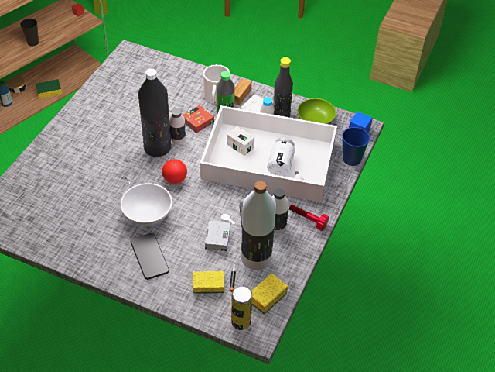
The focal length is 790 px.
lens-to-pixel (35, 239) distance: 2.27 m
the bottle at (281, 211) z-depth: 2.23 m
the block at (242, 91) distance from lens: 2.65 m
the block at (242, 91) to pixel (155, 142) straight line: 0.38 m
